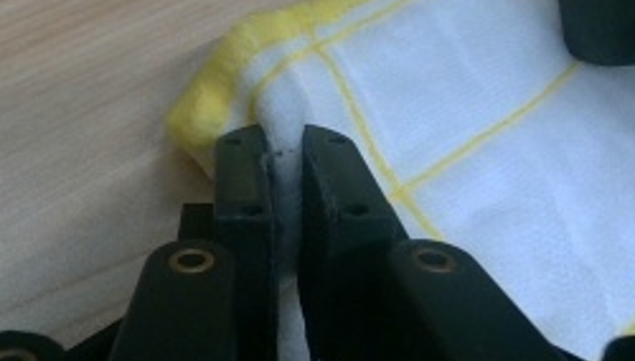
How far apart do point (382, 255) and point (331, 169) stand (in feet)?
0.054

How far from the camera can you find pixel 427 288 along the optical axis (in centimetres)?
6.7

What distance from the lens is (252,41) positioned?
4.01 inches

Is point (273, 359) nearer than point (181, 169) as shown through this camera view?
Yes

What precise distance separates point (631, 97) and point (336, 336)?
0.097 metres

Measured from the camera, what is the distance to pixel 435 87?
0.378 feet

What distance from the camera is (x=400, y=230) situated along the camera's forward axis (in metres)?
0.078

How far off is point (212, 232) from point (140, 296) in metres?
0.015

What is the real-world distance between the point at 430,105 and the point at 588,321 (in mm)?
46

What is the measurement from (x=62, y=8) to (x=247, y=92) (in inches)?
2.10

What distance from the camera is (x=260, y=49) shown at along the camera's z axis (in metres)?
0.102

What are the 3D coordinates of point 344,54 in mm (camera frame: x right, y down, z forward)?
(5, -25, 112)

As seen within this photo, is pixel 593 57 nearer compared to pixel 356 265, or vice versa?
pixel 356 265

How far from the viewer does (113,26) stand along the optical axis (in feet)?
0.389

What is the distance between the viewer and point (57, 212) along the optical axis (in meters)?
0.101

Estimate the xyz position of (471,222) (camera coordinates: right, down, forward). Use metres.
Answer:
(0.027, 0.007, 0.104)

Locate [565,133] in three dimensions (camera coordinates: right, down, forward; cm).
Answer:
(5.0, -1.0, 12.2)

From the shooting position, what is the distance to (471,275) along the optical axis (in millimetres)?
70

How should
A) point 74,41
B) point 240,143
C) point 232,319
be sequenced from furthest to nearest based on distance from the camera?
point 74,41
point 240,143
point 232,319

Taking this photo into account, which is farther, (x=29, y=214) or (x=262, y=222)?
(x=29, y=214)

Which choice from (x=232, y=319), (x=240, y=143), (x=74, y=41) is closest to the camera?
(x=232, y=319)

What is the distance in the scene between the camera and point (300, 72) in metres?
0.103

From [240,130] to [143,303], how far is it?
0.042 m
